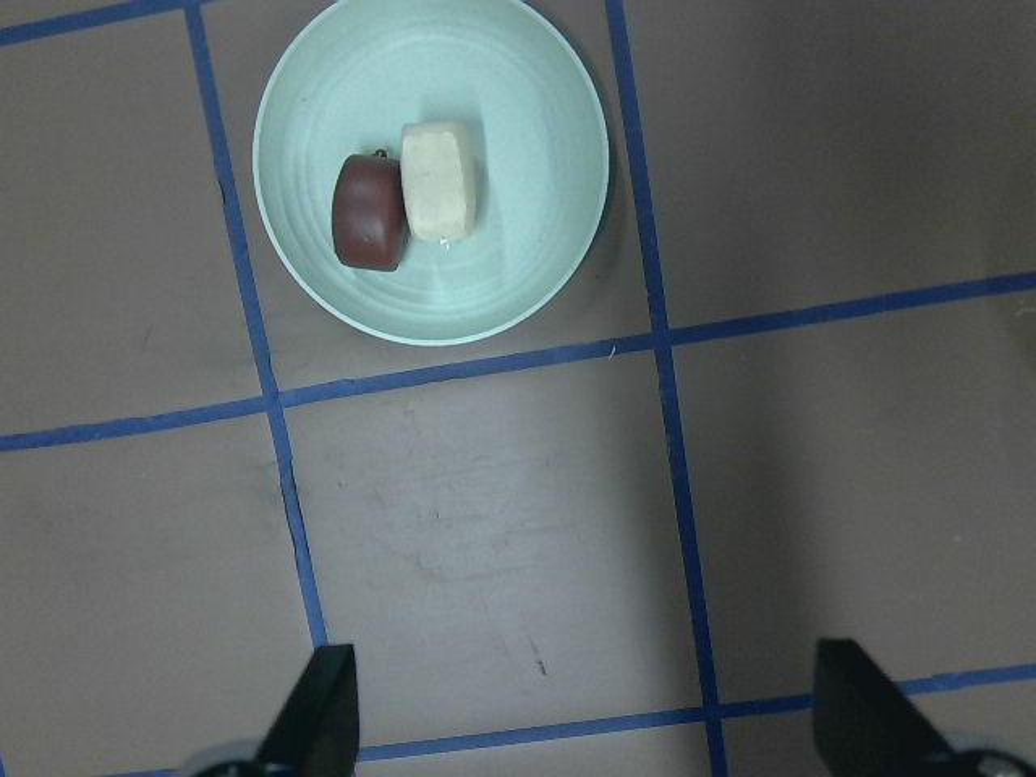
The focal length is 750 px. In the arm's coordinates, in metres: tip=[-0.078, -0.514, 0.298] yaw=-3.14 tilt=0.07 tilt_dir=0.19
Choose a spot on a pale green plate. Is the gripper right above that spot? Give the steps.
Pale green plate: at (376, 65)
Spot straight below the gripper: (574, 427)
Gap right in the image ≈ -0.115 m
Gap up in the image ≈ 0.212 m
Image right, in the arm's axes = (cos(yaw), sin(yaw)) = (cos(-3.14), sin(-3.14)) = (-1.000, -0.002)
Image up, in the arm's axes = (-sin(yaw), cos(yaw)) = (0.002, -1.000)
Move = gap right × image right + gap up × image up = -0.115 × (-1.000, -0.002) + 0.212 × (0.002, -1.000) = (0.115, -0.212) m
Target = tip + move = (-0.078, -0.514) + (0.115, -0.212) = (0.037, -0.726) m
Distance to move = √(0.115² + (-0.212)²) = 0.241 m
Lined up (within 0.02 m)? 0.241 ≥ 0.02, so no
